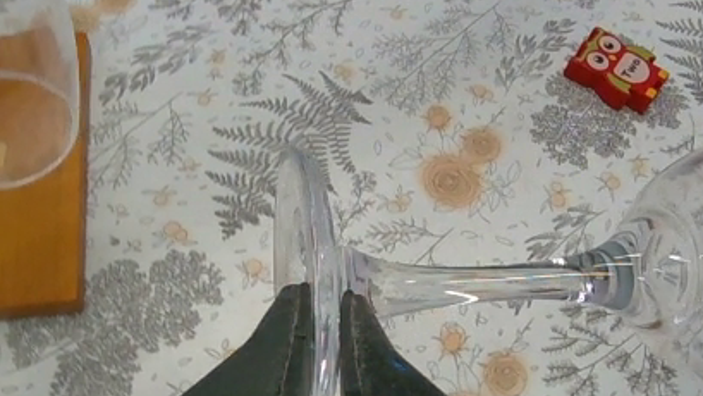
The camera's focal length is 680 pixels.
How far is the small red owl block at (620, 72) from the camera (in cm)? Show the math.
Real span ≈ 6.8 cm
Edges: (581, 46), (655, 95)
Apparent span = √((655 - 581)² + (95 - 46)²) = 89 px
Depth = focal length × real span / apparent span = 680 × 6.8 / 89 = 52.0 cm
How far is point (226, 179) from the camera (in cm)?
46.4
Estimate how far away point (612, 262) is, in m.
0.18
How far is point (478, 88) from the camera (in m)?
0.52
